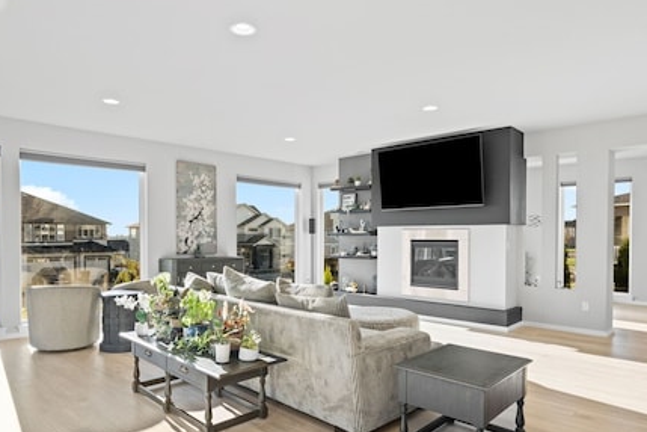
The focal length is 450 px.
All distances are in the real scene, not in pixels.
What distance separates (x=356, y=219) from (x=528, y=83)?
4.17 m

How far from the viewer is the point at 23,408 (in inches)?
119

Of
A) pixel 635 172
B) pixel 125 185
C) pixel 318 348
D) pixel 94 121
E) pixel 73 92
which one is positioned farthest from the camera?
pixel 635 172

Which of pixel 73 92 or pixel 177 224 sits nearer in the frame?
pixel 73 92

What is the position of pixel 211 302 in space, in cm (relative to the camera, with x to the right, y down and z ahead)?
(-78, 61, 304)

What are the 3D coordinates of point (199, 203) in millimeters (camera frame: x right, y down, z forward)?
(-1951, -191, 6934)

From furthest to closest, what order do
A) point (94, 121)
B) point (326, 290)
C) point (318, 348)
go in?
point (94, 121) > point (326, 290) > point (318, 348)

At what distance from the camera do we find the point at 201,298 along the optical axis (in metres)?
3.07

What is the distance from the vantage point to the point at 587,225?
5.84 m

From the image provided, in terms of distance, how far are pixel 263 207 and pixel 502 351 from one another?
16.1ft

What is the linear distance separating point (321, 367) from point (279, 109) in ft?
10.0

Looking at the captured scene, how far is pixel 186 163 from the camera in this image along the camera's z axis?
22.2 ft

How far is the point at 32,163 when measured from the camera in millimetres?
5404

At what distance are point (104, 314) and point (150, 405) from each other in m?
1.83

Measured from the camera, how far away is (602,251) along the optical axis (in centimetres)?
572

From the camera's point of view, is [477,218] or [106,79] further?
[477,218]

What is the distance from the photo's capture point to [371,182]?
735cm

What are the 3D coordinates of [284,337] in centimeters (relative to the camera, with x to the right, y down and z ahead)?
(-28, 85, 308)

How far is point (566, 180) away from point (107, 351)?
7.62m

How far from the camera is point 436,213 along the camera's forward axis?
21.7ft

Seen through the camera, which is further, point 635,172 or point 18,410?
point 635,172

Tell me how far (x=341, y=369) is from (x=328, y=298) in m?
0.55

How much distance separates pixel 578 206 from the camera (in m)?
5.90
